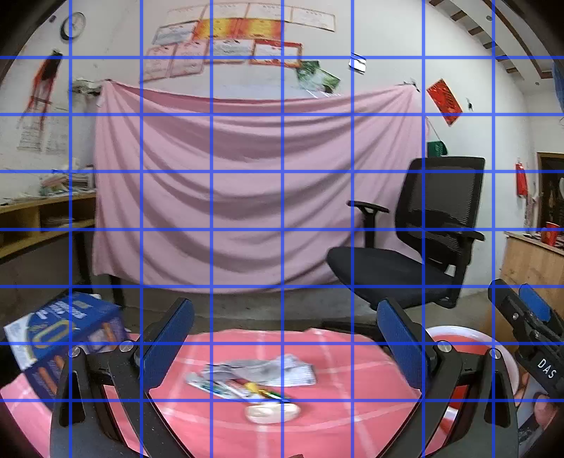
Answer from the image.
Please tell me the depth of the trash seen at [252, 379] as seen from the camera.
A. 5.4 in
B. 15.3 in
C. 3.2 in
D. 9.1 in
D.
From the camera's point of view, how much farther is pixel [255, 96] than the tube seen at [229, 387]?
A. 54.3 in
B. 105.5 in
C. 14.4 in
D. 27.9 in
D.
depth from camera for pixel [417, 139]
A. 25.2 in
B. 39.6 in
B.
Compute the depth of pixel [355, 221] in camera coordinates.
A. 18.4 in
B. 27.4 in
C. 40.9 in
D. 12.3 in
C.
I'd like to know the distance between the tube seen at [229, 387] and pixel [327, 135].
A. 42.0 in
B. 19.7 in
A.
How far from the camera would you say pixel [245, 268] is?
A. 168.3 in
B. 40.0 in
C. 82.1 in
B.
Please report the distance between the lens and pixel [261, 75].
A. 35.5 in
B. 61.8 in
A.
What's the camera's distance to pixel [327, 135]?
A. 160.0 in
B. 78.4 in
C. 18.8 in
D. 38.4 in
D.
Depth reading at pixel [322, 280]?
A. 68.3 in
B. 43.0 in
B.
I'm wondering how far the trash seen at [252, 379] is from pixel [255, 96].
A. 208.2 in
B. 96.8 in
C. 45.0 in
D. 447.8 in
C.
